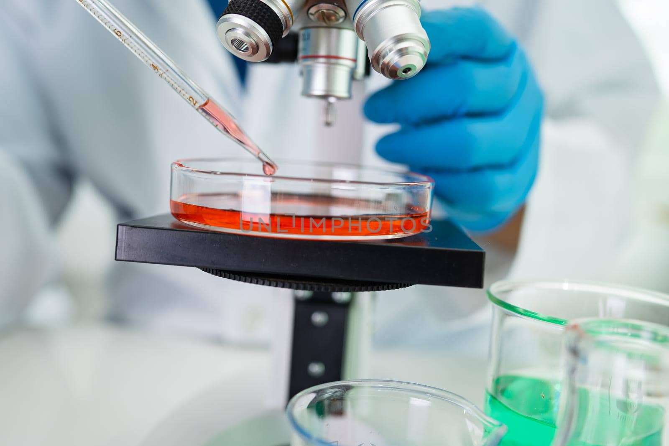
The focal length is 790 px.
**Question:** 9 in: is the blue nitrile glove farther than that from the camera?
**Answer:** yes

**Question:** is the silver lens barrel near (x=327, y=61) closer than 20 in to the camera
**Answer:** yes

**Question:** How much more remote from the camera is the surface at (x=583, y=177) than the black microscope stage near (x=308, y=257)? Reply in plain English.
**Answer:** Roughly 9.9 in farther from the camera.

